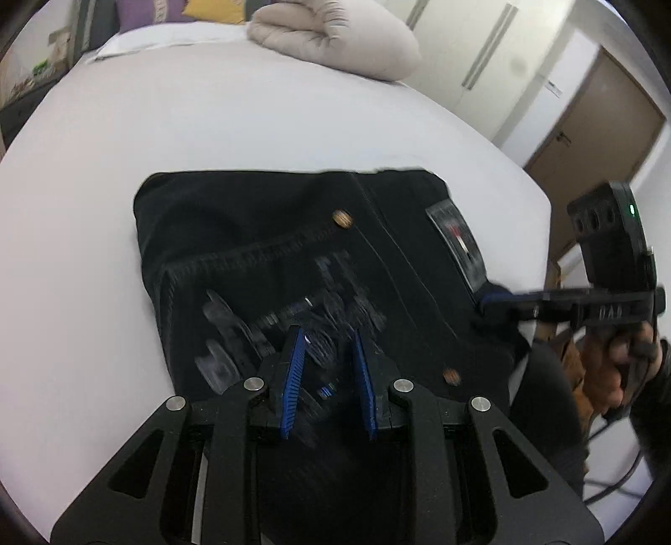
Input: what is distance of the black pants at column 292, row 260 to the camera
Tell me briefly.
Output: The z-distance from the camera to the black pants at column 292, row 260 is 15.1 cm.
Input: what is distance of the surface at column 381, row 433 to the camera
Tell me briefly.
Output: The z-distance from the camera to the surface at column 381, row 433 is 6.4 cm.
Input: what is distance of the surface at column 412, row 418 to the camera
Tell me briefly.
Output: The z-distance from the camera to the surface at column 412, row 418 is 6.3 cm.
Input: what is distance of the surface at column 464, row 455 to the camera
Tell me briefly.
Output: The z-distance from the camera to the surface at column 464, row 455 is 5.6 cm.
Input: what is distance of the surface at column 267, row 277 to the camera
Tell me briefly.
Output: The z-distance from the camera to the surface at column 267, row 277 is 14.0 cm.
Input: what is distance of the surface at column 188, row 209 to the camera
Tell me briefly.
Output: The z-distance from the camera to the surface at column 188, row 209 is 14.4 cm.
